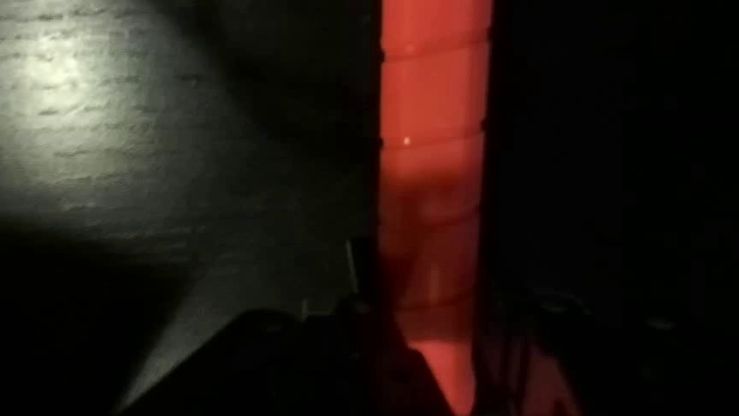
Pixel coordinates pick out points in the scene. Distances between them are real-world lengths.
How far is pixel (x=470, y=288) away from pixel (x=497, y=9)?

In the real scene, pixel (x=470, y=288) and pixel (x=497, y=9) are separated by 8.2 cm, point to point.

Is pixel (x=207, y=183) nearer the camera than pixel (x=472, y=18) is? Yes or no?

No.

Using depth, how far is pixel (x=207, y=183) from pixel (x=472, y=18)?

From pixel (x=207, y=183) to pixel (x=472, y=18) it is 10.4 cm.

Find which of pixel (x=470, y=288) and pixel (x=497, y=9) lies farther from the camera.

Of pixel (x=470, y=288) and pixel (x=497, y=9), the one with the larger depth is pixel (x=497, y=9).

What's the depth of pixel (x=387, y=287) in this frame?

Pixel (x=387, y=287) sits 15.2 cm from the camera.

